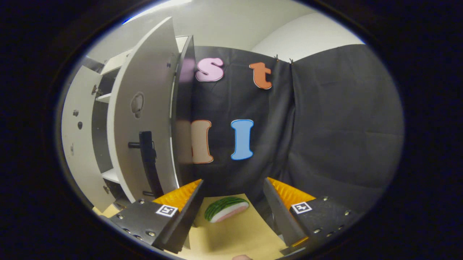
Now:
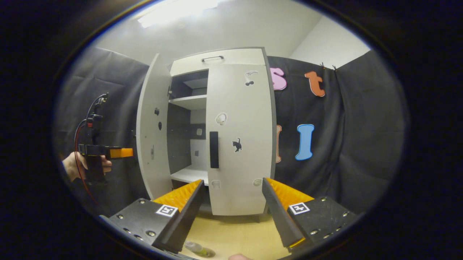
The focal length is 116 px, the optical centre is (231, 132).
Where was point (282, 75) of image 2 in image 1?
[220, 65]
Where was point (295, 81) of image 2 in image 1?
[235, 71]
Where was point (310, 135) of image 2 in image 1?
[248, 131]
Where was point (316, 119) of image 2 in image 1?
[257, 114]
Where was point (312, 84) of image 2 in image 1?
[257, 76]
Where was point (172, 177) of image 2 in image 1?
[102, 176]
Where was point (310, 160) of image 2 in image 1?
[251, 160]
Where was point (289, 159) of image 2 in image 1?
[224, 158]
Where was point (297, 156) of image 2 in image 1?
[233, 156]
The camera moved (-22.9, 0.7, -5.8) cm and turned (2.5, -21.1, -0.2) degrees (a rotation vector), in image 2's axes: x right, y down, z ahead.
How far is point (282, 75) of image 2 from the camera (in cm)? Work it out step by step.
Match in image 1: (220, 65)
Lens distortion: too large to triangulate
Depth ≈ 79.6 cm
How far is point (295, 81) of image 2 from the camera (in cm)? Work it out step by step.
Match in image 1: (235, 71)
Lens distortion: too large to triangulate
Depth ≈ 78.2 cm
